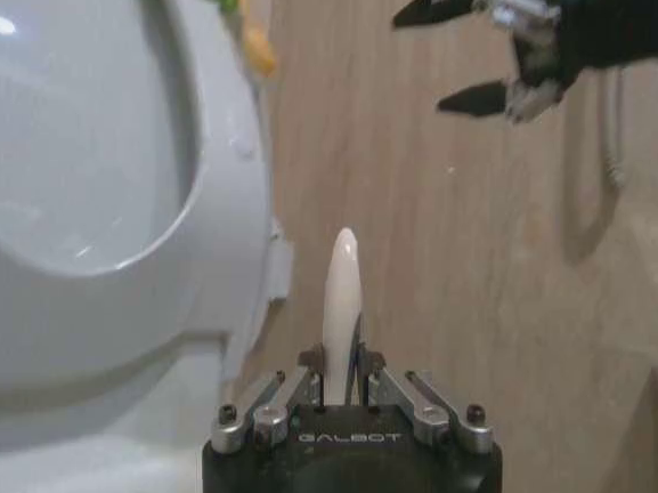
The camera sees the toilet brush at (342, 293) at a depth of 18.9 centimeters.
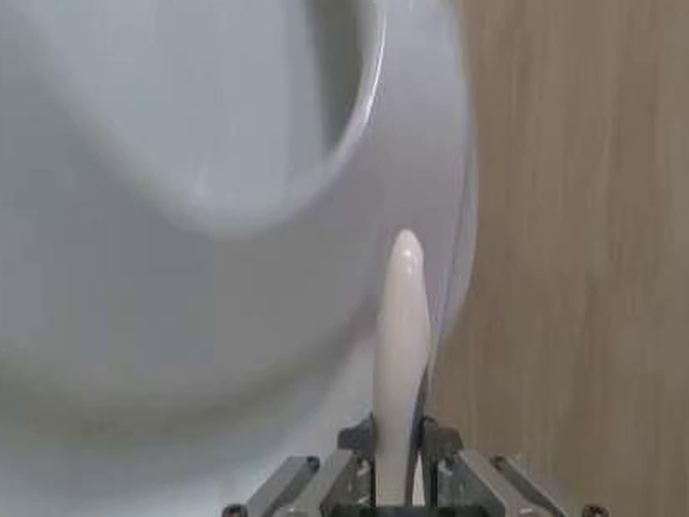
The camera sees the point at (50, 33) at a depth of 26.8 centimeters.
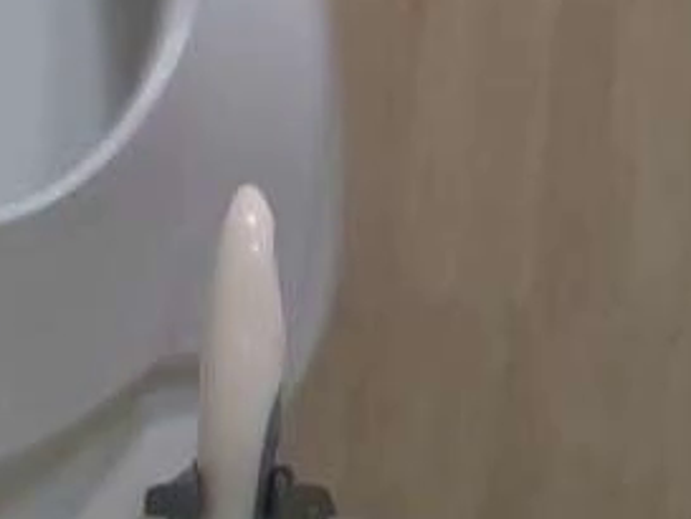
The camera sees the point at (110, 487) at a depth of 30.6 centimeters.
